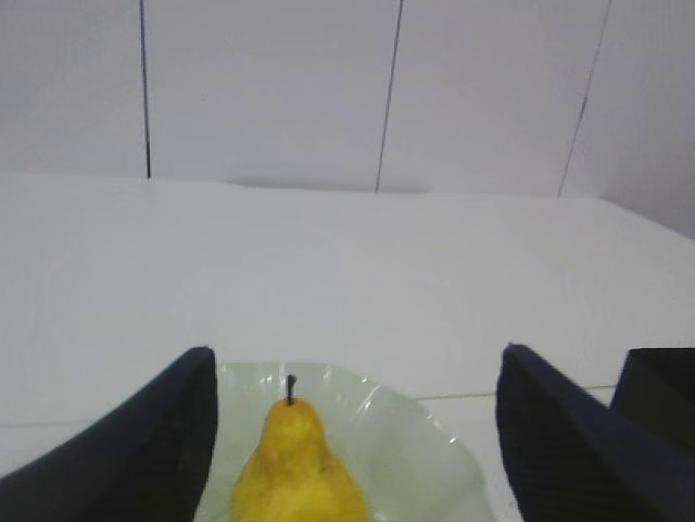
**how far away is the point at <501, 415> from the camera in this shot**
11.7 cm

**Say the depth of the pear @ <295, 474>.**
26.6 cm

**Please verify whether the lens is less than 43 cm from the point at <16, 61>.**
no

**The point at <377, 198> vs the point at <252, 323>: is the first one farther from the camera?**
yes

**I need to know: is the point at <159, 333> nearer the camera than the point at <533, 164> is?**
yes

**In the actual world, the point at <501, 415> is how far from the pear @ <295, 474>?**
17.8 cm

**What's the distance from my viewpoint to the point at <671, 58>?**
100.3 cm

